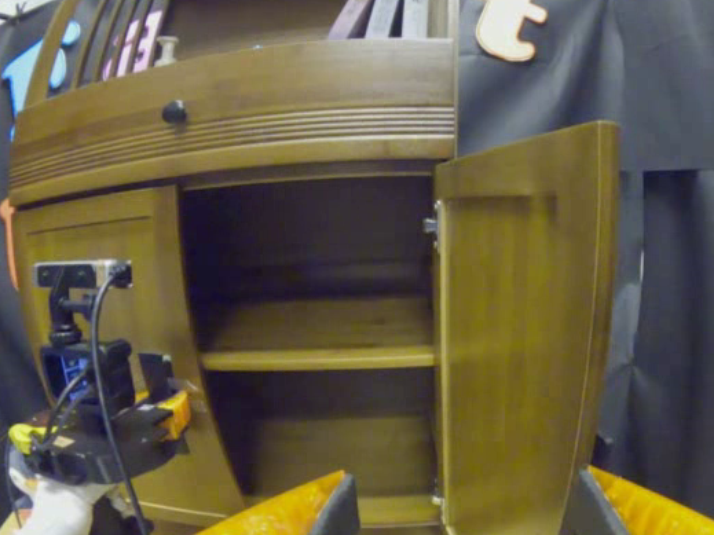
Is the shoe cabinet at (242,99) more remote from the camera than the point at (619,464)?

No.

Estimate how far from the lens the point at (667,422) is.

77.9 cm.

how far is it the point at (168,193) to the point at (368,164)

21.1 cm.

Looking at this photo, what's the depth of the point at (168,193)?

42.8 cm.

